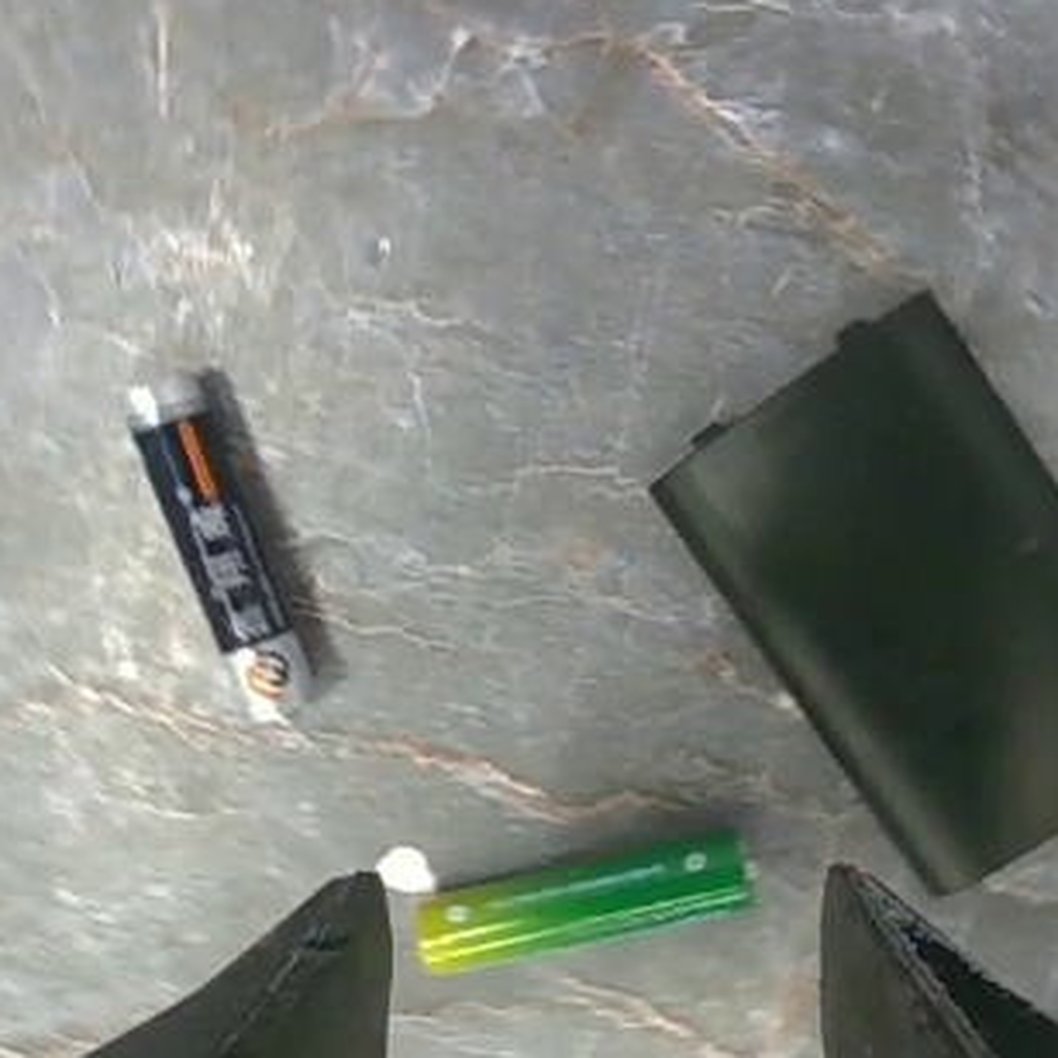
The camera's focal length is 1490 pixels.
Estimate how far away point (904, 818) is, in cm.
18.2
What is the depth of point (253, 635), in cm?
18.0
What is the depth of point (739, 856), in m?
0.185
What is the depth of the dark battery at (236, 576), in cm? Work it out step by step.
Physical span: about 4.1 cm
Edges: (159, 383), (290, 709)
Apparent span = sqrt((290 - 159)^2 + (709 - 383)^2) = 351 px
Depth = focal length * physical span / apparent span = 1490 * 4.1 / 351 = 17.4 cm
